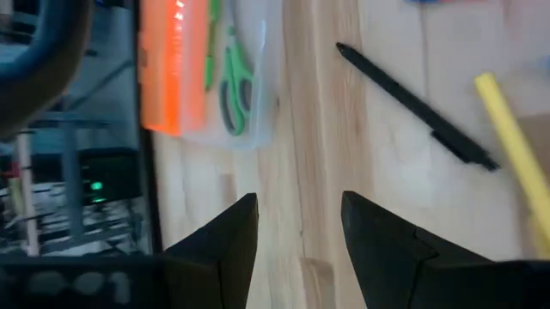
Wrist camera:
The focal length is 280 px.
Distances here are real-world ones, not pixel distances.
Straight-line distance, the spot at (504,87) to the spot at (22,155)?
About 3113 millimetres, straight-line.
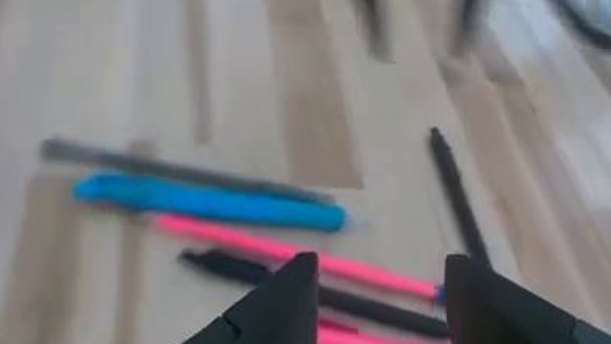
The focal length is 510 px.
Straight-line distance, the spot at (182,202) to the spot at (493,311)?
About 197 millimetres, straight-line.
